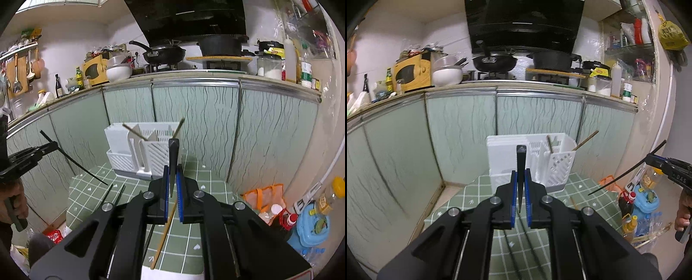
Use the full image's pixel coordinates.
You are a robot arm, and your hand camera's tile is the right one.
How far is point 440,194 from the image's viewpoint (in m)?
0.840

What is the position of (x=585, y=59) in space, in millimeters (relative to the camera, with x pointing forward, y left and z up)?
(964, -634, 802)

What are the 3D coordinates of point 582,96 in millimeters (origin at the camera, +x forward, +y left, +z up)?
(604, -324, 237)

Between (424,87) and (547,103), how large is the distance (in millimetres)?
888

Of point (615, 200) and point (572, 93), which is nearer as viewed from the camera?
point (615, 200)

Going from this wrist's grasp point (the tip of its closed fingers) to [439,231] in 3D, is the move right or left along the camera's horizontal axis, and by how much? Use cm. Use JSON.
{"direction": "left", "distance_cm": 4.0}

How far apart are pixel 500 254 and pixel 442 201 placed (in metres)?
0.812

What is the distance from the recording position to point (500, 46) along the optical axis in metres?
0.925

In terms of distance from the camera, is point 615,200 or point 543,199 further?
point 615,200

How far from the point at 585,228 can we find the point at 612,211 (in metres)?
0.426

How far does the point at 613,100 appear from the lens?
589 mm

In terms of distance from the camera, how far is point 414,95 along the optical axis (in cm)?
51.6

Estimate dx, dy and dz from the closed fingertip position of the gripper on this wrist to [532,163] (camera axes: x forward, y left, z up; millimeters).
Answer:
(210, -34, -18)

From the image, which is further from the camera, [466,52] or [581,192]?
[466,52]

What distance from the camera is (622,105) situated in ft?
1.961

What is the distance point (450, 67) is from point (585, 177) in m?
0.844

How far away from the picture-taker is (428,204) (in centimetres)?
66.8

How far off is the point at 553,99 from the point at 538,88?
0.091m

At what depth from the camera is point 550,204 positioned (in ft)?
0.232

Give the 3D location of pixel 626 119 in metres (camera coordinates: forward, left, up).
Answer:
(0.631, -0.676, 0.149)

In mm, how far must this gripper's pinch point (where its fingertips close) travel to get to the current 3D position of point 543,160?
220

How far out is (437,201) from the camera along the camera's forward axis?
78.6 centimetres

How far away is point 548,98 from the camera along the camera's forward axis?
621mm

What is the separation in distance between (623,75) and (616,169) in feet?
2.338

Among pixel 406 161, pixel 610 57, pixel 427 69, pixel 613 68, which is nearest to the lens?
pixel 406 161

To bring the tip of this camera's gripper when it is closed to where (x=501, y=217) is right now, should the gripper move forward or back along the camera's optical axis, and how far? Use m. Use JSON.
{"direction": "back", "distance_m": 0.066}

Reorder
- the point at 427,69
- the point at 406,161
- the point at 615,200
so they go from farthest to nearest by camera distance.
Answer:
the point at 427,69
the point at 406,161
the point at 615,200
